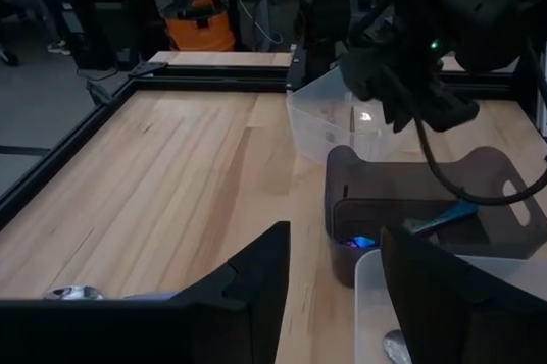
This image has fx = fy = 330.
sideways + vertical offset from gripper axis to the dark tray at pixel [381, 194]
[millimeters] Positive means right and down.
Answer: [77, 101]
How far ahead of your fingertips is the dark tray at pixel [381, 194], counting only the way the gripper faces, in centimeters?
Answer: 29.4
